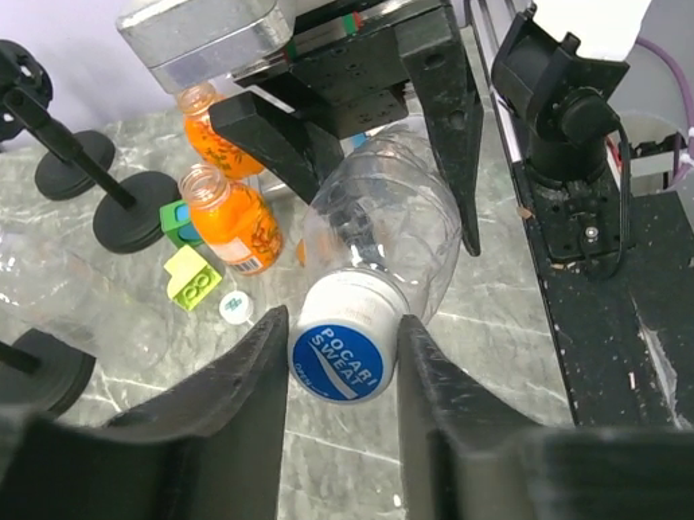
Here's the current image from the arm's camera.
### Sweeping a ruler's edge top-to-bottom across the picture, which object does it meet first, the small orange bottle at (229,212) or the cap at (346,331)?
the small orange bottle

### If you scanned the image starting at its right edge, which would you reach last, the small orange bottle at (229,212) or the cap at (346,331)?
the small orange bottle

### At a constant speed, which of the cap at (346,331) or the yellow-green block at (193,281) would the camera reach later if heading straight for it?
the yellow-green block

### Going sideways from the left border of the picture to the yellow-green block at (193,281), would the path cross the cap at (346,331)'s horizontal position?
no

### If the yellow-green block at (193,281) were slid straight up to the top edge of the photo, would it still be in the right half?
no

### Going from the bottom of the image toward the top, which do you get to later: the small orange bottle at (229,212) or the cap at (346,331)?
the small orange bottle

